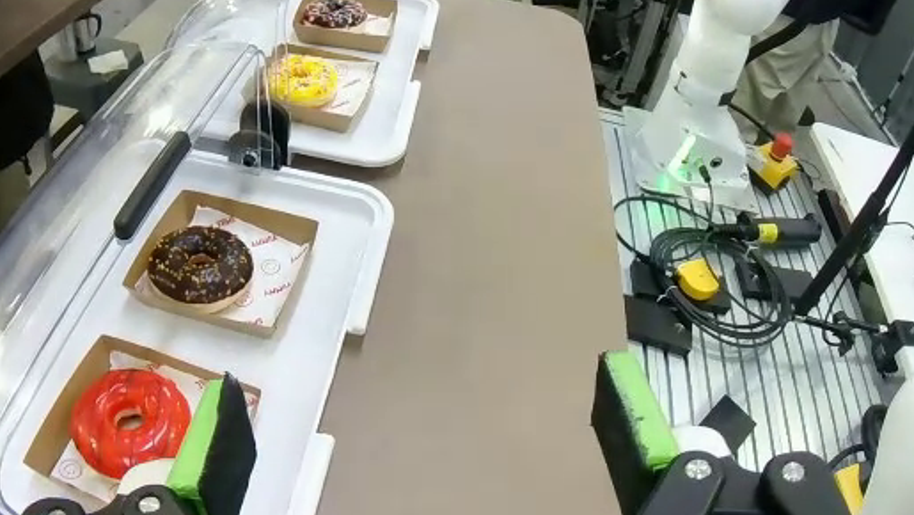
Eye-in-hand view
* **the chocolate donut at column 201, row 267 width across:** 3.5 inches
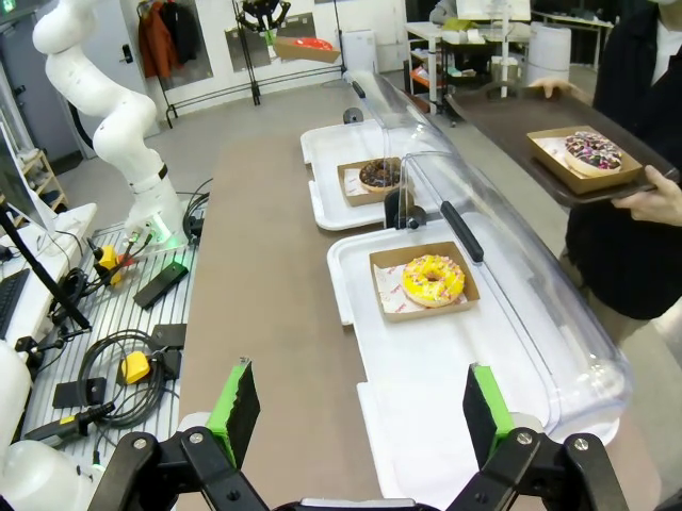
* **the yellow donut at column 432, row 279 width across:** 3.6 inches
